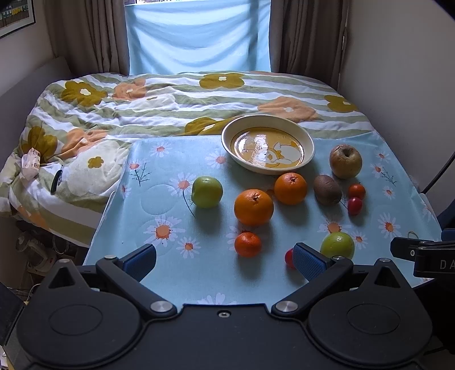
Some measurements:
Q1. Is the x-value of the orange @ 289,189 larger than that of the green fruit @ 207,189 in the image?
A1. Yes

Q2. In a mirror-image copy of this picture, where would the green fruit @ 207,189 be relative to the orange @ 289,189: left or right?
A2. Right

